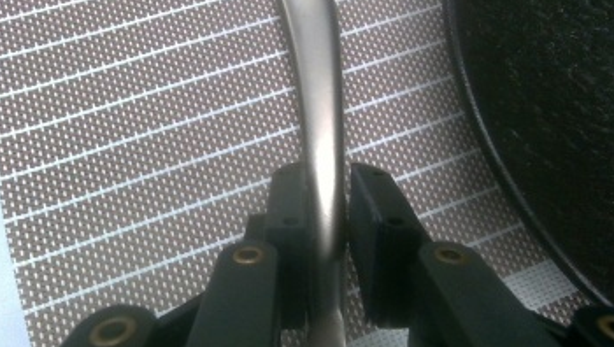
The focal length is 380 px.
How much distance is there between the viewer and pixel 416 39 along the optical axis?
0.420 ft

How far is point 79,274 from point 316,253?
2.63 inches

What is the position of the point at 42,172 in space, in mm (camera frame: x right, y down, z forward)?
(-77, 0, 107)

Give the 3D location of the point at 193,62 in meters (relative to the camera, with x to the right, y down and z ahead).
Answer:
(-0.036, -0.035, 0.119)

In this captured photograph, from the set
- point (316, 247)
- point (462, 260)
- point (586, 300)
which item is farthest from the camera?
point (586, 300)

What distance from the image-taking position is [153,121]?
11.4 centimetres

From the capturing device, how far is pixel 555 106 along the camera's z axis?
0.11m

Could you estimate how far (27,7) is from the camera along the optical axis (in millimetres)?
117

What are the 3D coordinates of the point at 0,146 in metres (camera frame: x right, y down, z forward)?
(-0.090, -0.008, 0.108)

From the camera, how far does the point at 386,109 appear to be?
0.12 m

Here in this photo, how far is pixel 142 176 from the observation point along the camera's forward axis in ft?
0.36

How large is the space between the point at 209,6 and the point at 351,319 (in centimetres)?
10.5

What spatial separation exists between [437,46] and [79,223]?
0.409ft

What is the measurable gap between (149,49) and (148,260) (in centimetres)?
6.5

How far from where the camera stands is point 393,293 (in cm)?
7.8

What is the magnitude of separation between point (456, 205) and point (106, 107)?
11.1cm

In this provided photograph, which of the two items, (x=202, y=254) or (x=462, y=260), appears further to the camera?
(x=202, y=254)

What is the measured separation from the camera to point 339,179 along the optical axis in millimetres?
97

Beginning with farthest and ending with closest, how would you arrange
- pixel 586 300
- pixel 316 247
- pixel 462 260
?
pixel 586 300, pixel 316 247, pixel 462 260

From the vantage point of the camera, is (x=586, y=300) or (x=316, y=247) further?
(x=586, y=300)

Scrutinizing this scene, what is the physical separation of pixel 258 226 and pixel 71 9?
0.10m

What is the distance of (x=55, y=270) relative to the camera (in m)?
0.10
